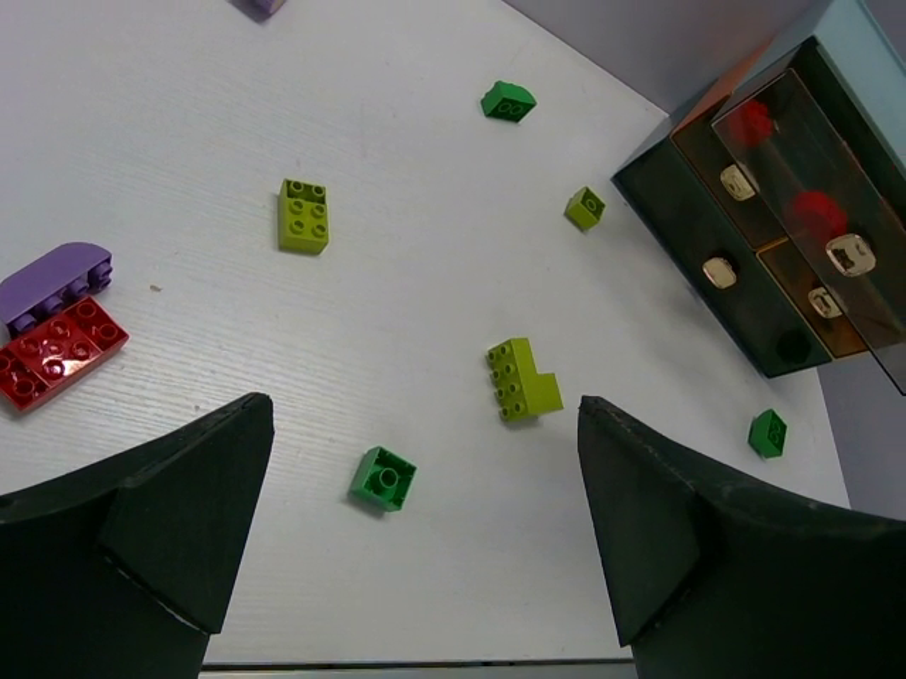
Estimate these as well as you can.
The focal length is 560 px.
Q: Robot gripper question: is the purple brick @ <54, 280> more than 4.5 in from the fingertips in a straight line?
A: yes
Q: is the robot's hand on the left or right of the red brick @ <61, 347> in this shot?
A: right
Q: Is advancing the gripper 6 in enough to take its fingertips past the red brick @ <61, 347>?
A: yes
